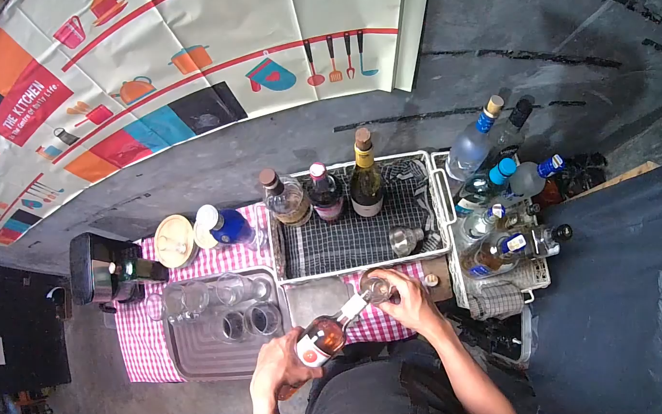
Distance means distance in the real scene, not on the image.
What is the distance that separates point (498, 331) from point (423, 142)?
0.653 metres

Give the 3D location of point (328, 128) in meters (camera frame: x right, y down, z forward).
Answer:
(-0.009, -0.158, 0.580)

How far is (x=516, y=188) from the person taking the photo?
53.8cm

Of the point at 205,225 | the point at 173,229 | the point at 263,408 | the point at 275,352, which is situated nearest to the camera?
the point at 263,408

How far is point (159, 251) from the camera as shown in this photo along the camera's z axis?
2.632 feet

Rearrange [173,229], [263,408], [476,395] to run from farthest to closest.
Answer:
1. [173,229]
2. [263,408]
3. [476,395]

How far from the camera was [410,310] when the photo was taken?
18.24 inches

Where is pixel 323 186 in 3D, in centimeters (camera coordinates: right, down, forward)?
(-1.4, -3.8, 55.5)

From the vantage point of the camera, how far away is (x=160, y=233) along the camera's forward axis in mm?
834

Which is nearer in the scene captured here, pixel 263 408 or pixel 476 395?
pixel 476 395

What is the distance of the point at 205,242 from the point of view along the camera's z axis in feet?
2.569

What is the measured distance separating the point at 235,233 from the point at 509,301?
2.128ft

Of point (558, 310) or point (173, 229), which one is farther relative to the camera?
point (173, 229)

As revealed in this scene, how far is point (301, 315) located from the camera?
2.291 feet

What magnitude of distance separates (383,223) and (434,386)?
16.61 inches

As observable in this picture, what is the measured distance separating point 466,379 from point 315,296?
414 millimetres

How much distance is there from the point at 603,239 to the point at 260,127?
766 mm

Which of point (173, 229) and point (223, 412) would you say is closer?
point (173, 229)

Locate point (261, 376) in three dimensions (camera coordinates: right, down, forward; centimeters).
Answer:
(-12.5, 27.6, 42.7)

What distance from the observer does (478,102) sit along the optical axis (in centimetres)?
53.5

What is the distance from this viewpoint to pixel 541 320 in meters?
0.681

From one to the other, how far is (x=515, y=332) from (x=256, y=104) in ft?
3.118

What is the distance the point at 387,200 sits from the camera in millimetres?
752
